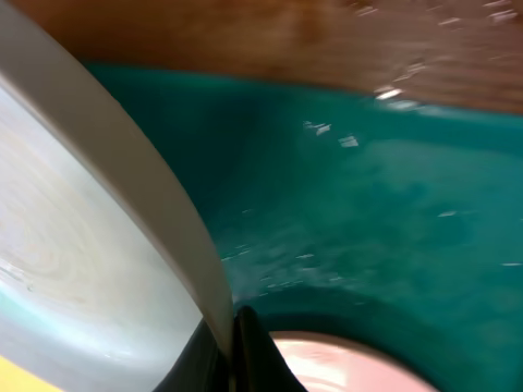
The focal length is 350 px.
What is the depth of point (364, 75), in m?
0.158
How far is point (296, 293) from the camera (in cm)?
19.1
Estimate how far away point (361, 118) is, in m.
0.162
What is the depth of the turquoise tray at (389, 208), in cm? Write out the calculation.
Physical span ~ 12.5 cm
Edge pixels: (320, 332), (352, 94)
Span in pixels = sqrt((352 - 320)**2 + (332 - 94)**2) = 240 px
Distance from the camera = focal length * physical span / span in pixels = 350 * 12.5 / 240 = 18.2 cm
